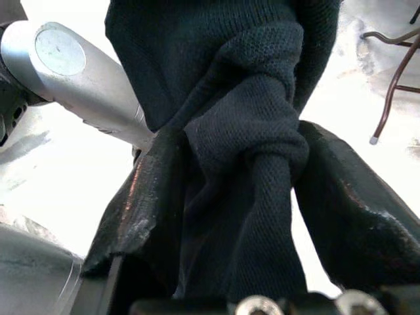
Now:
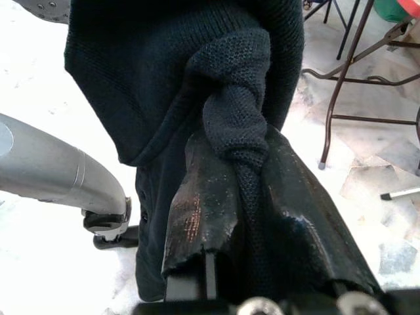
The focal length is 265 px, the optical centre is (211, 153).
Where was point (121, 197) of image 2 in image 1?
hidden
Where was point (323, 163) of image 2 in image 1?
[375, 137]
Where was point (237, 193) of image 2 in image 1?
on the gripper
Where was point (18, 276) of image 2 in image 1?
[68, 209]
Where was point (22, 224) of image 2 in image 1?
[72, 164]
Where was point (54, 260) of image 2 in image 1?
[98, 200]
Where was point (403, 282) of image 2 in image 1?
out of view
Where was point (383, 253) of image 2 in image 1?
out of view
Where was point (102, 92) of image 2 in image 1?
moved
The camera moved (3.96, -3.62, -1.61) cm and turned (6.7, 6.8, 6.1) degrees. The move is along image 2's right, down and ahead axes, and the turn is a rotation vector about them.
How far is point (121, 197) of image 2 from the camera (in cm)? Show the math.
Same point in image 1: hidden, so can't triangulate
Depth by eye ≈ 51.6 cm
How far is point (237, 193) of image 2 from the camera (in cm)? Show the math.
Same point in image 1: it moves with the camera, so can't triangulate
Depth by eye ≈ 6.0 cm
